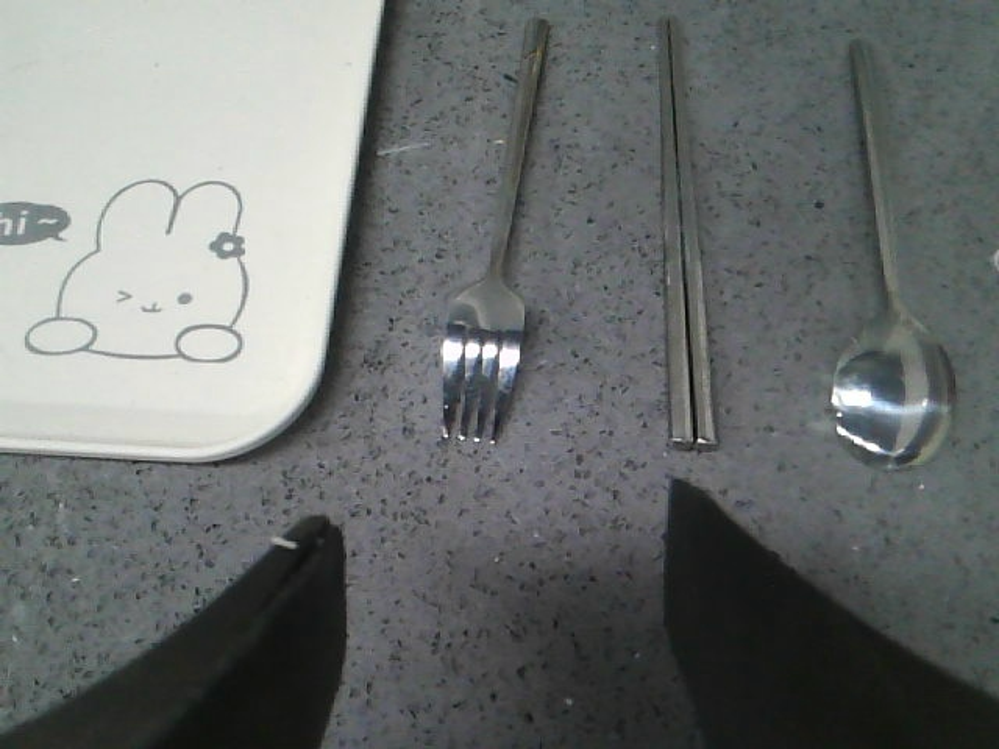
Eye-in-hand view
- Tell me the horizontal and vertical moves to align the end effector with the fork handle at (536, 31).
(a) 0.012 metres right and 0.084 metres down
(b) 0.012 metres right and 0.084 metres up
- b
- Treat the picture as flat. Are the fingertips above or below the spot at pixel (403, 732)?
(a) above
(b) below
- a
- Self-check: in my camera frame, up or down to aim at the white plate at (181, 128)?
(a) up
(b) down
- a
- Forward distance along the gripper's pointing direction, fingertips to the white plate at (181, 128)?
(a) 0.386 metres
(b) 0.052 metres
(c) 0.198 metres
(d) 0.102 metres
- c
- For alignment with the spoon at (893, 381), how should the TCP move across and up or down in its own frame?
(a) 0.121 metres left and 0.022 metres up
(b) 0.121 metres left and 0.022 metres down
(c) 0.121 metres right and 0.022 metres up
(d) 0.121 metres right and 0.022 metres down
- d
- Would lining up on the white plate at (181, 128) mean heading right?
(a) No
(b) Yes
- a
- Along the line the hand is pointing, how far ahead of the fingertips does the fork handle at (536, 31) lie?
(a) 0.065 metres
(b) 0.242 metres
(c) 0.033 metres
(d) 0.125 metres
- b
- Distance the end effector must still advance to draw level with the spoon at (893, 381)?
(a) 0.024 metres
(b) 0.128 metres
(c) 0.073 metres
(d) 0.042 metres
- b
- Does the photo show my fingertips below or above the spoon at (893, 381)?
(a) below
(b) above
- a
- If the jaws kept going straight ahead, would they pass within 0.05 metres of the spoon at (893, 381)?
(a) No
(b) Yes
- a
